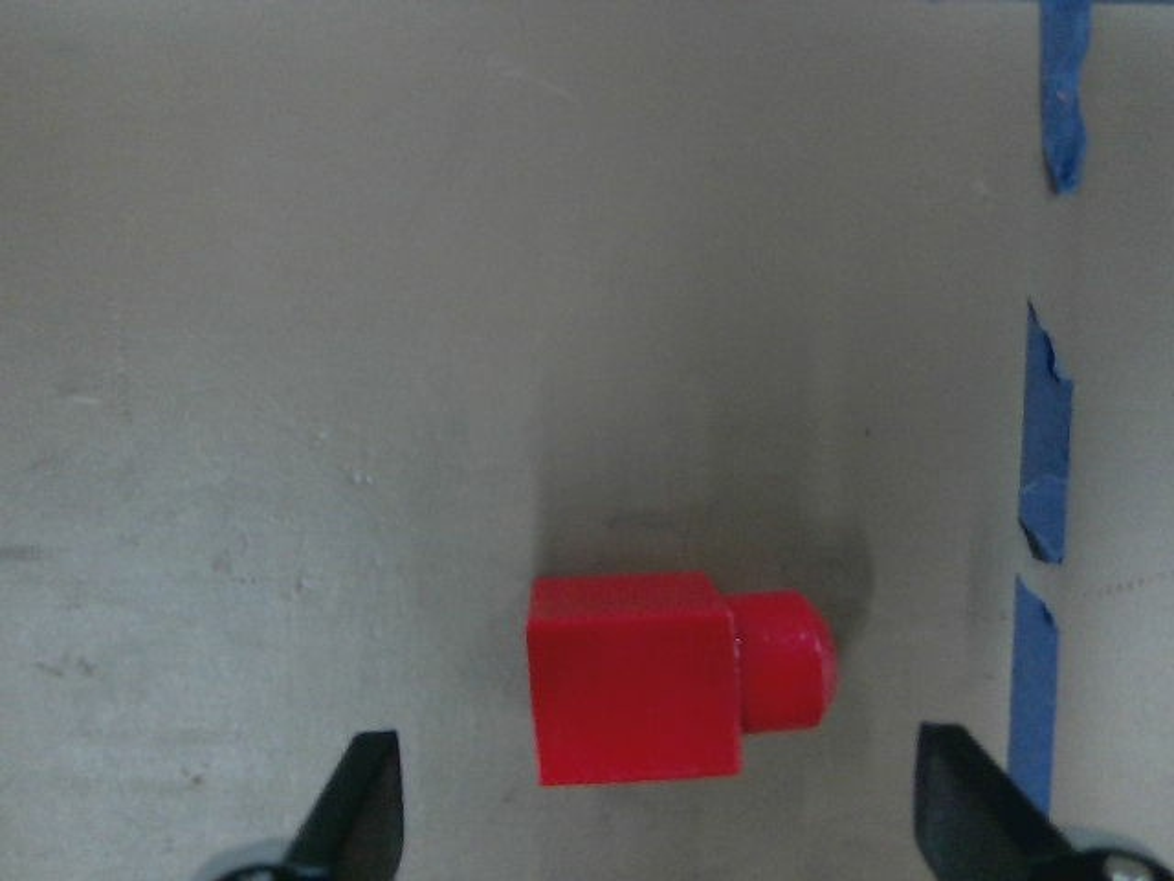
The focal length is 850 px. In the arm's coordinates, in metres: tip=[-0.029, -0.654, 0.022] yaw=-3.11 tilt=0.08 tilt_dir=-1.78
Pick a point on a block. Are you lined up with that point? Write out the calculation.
Block: pixel (646, 681)
Spot straight below the gripper: (654, 750)
Gap right in the image ≈ -0.002 m
Gap up in the image ≈ 0.016 m
Image right, in the arm's axes = (cos(yaw), sin(yaw)) = (cos(-3.11), sin(-3.11)) = (-1.000, -0.032)
Image up, in the arm's axes = (-sin(yaw), cos(yaw)) = (0.032, -1.000)
Move = gap right × image right + gap up × image up = -0.002 × (-1.000, -0.032) + 0.016 × (0.032, -1.000) = (0.003, -0.016) m
Goal = tip + move = (-0.029, -0.654) + (0.003, -0.016) = (-0.026, -0.670) m
Distance to move = √(0.003² + (-0.016)²) = 0.016 m
Lined up (within 0.02 m)? 0.016 < 0.02, so yes
